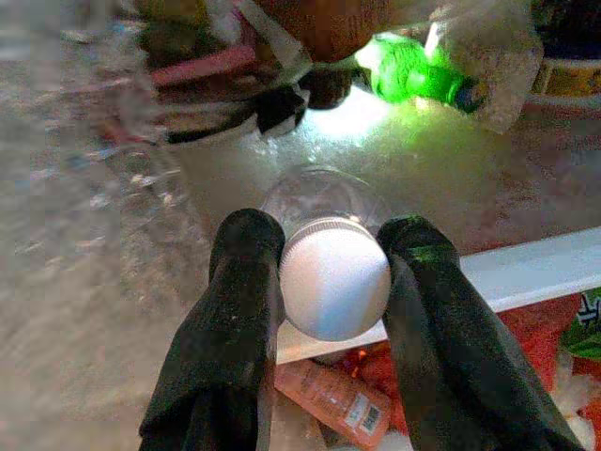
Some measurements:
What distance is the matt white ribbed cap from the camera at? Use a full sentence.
Seen from the camera, the matt white ribbed cap lies at a depth of 87 mm.

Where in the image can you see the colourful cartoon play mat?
I don't see a colourful cartoon play mat.

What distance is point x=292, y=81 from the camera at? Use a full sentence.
The distance between the camera and point x=292, y=81 comes out to 322 mm.

